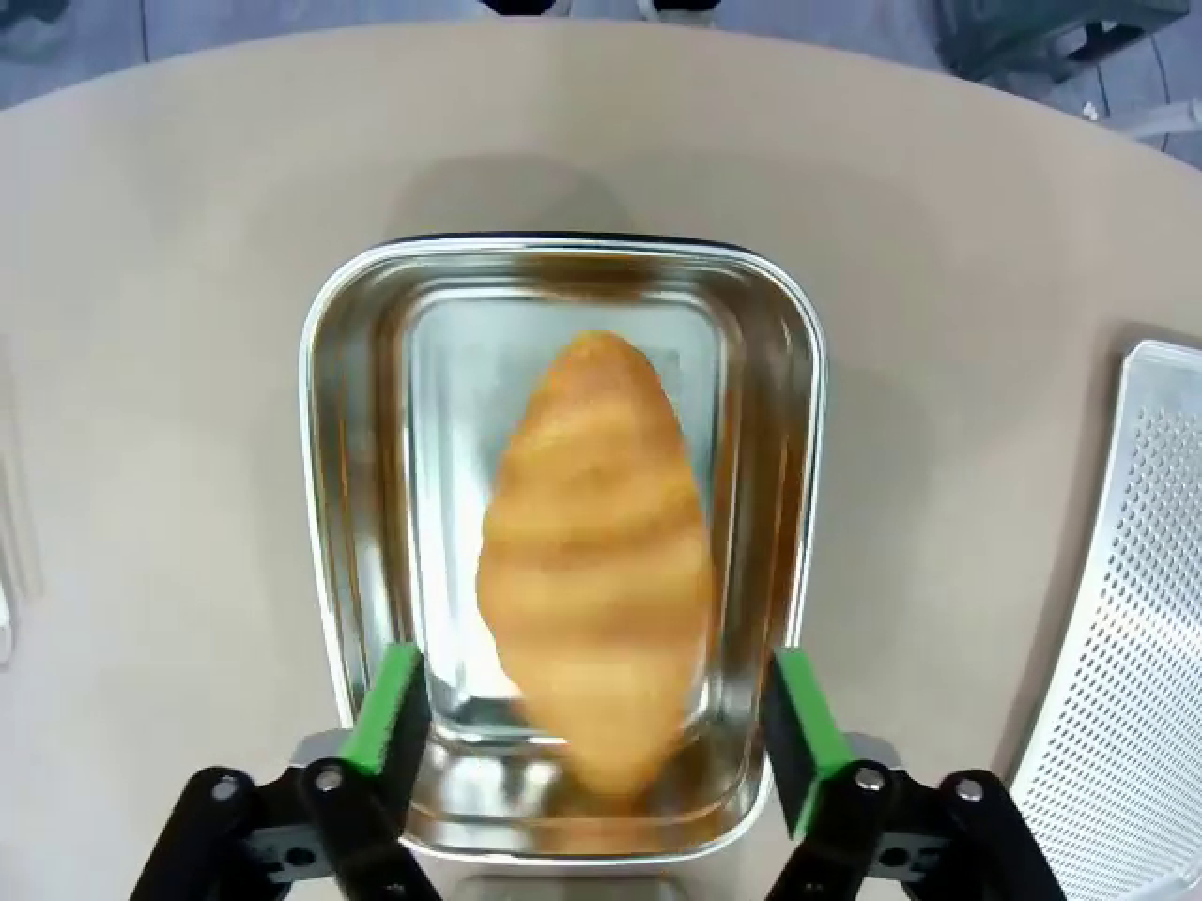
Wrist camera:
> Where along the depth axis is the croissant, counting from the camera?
17.4 centimetres
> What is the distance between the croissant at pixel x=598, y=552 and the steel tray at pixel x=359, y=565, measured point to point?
7.1 centimetres
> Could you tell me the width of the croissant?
6.6 centimetres
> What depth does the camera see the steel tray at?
18.7 centimetres
